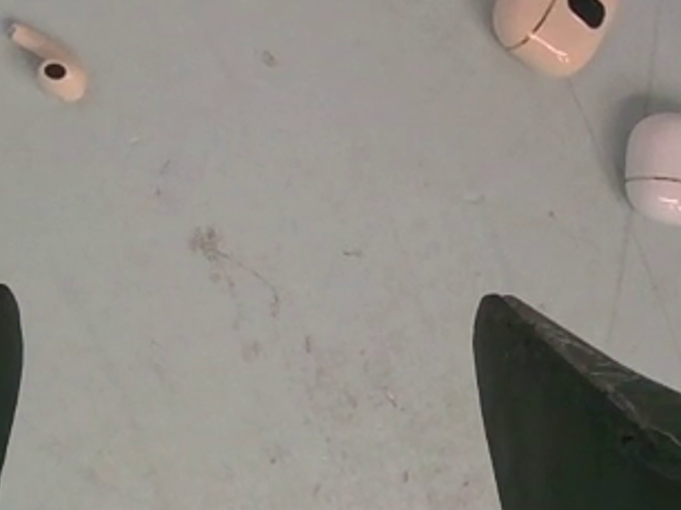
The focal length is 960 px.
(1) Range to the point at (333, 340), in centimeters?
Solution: It's 34.9cm away.
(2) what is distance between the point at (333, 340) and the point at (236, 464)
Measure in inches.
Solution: They're about 2.2in apart.
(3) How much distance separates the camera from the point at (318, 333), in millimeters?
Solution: Depth: 347mm.
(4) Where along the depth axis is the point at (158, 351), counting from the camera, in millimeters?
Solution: I'd say 322mm.
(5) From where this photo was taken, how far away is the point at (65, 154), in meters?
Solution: About 0.310m.
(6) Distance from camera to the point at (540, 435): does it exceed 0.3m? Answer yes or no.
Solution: no
